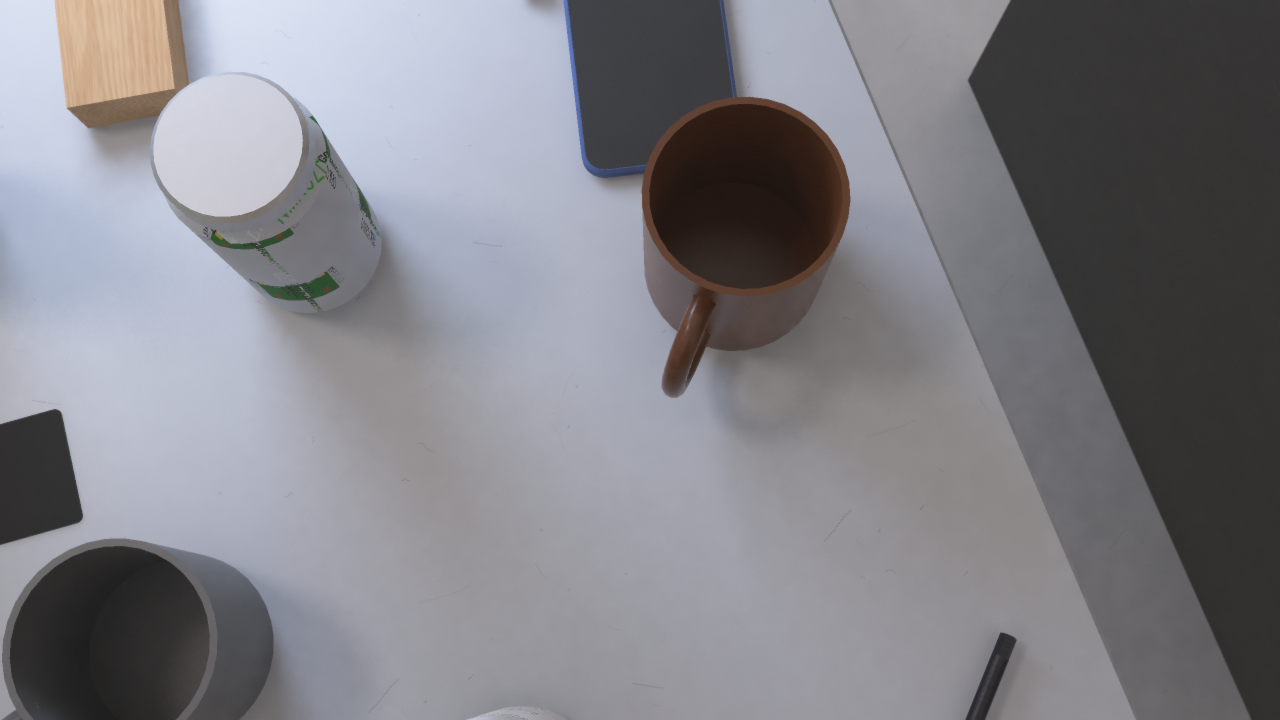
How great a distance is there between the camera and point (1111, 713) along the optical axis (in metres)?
0.632

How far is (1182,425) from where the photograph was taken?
135.7 cm

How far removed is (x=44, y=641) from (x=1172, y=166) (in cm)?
94.6

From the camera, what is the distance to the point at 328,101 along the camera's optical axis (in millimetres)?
693

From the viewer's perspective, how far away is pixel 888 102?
1.584 meters

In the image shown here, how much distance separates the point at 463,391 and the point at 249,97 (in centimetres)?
17.7

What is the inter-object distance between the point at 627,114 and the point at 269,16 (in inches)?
7.16

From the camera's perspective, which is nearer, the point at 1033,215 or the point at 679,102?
the point at 679,102

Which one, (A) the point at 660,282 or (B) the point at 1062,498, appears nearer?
(A) the point at 660,282

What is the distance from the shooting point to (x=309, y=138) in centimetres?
54.5

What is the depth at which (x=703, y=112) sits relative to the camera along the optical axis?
0.581 meters

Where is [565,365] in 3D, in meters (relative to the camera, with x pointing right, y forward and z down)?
(-0.034, 0.666, 0.003)

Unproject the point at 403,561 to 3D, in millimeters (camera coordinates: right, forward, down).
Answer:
(-106, 649, 90)

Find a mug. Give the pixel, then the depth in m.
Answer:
(739, 226), 0.674 m

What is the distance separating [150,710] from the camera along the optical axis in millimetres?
634

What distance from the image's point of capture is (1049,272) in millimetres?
1544

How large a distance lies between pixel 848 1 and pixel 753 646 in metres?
1.116

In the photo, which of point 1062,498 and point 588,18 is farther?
point 1062,498
